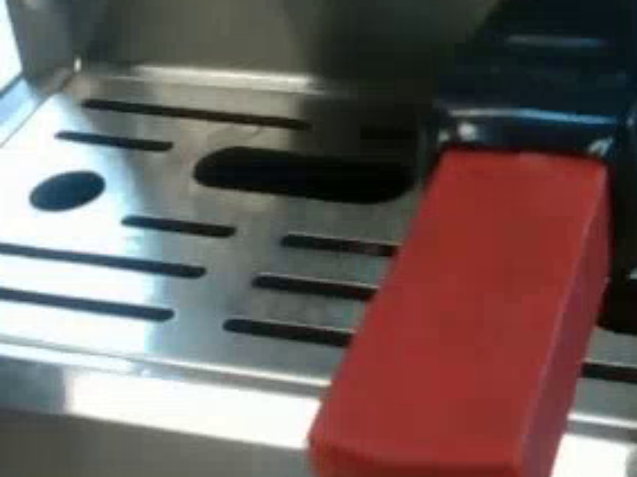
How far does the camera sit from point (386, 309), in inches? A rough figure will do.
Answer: 5 inches
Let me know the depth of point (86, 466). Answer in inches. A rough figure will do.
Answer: 12 inches
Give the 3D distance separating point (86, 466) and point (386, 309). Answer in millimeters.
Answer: 173 millimeters
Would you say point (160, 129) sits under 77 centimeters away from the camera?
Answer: Yep
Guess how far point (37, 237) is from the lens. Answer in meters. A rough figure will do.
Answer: 0.34 meters
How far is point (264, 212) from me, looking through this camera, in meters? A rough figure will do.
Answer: 0.33 meters
